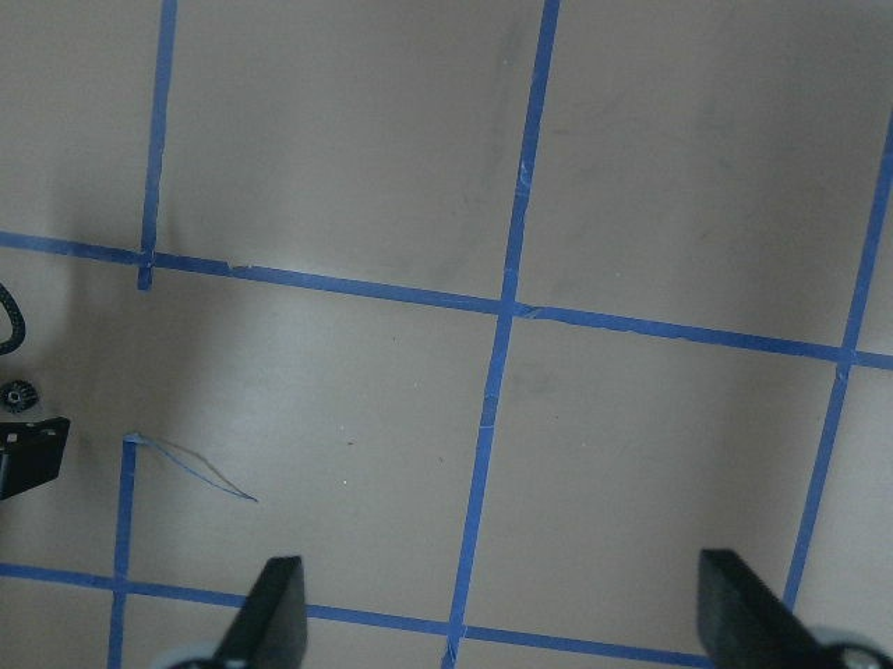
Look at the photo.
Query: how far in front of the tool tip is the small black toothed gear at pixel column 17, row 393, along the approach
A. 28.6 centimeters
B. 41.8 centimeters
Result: A.
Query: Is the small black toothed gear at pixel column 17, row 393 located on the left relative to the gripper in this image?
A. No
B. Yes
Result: B.
